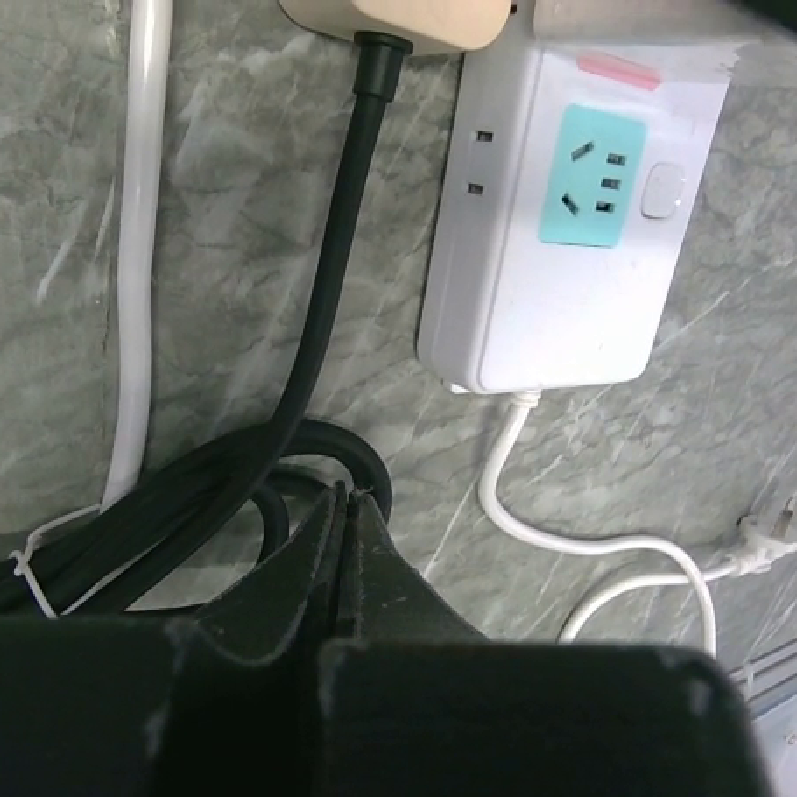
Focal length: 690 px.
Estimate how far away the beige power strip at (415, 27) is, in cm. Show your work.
Real size ~ 4.4 cm
Opposite edges: (305, 27), (501, 27)
Size in the image = 501 - 305 = 196 px
Depth = focal length * real size / size in the image = 690 * 4.4 / 196 = 15.5 cm
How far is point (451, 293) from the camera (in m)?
0.190
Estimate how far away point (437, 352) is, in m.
0.197
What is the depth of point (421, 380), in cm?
21.8
